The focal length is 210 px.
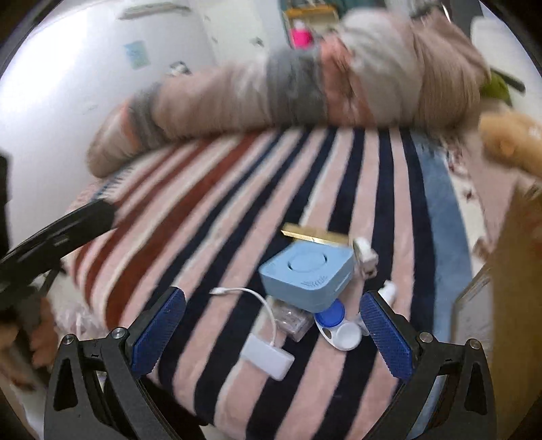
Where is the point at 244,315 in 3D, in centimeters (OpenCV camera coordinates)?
(-3.0, 9.7, 22.4)

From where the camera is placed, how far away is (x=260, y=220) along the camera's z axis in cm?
32.0

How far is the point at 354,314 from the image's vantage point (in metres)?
0.199

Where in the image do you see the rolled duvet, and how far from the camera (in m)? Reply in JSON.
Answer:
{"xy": [305, 85], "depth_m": 0.423}

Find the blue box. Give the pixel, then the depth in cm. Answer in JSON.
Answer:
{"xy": [305, 278], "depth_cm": 18.2}

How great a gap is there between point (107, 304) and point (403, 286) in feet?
1.476

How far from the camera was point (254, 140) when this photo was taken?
53.3 cm

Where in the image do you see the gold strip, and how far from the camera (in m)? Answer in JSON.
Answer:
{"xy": [315, 234], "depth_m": 0.262}

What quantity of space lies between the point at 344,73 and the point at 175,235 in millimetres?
524

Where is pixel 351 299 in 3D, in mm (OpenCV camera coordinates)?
(89, 75, 211)

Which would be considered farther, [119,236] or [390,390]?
[119,236]

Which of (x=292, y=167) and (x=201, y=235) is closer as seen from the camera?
(x=201, y=235)

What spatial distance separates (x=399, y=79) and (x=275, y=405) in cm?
59.3

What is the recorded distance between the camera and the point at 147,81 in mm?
1672

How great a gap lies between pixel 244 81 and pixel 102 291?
60.0 centimetres

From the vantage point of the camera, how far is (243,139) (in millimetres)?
557

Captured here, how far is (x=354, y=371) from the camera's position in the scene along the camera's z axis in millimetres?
157

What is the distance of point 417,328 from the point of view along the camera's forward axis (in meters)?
0.165

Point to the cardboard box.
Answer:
(515,271)

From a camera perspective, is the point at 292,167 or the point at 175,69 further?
the point at 175,69

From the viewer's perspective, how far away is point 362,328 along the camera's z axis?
0.176m
